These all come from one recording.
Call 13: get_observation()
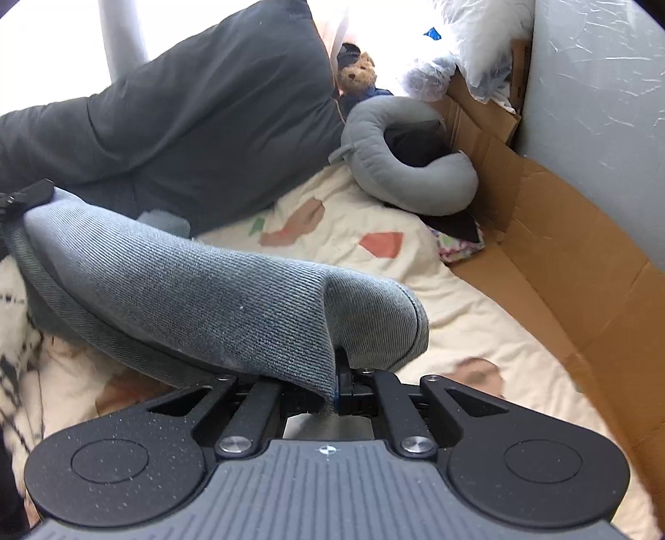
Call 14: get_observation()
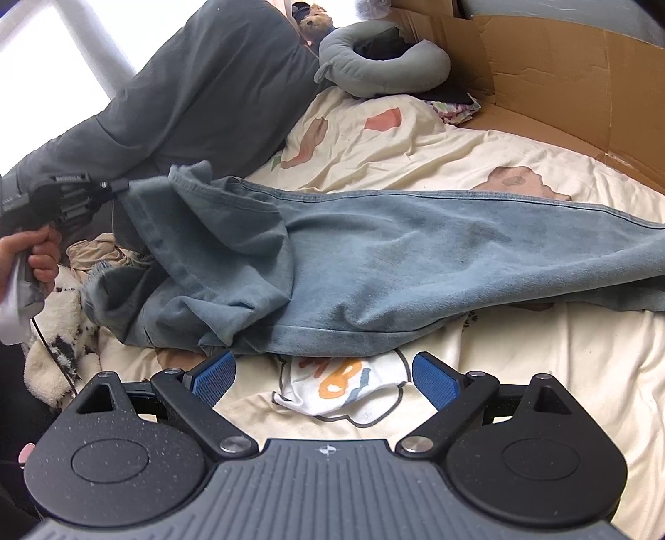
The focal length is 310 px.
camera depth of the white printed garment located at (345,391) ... 276 mm
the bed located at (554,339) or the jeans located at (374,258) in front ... the bed
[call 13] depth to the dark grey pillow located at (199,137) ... 533 mm
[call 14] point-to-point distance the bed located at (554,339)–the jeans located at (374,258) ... 218 mm
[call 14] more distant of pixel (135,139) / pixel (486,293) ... pixel (135,139)
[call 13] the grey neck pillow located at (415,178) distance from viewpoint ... 517 mm
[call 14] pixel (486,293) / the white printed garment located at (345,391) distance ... 152 mm
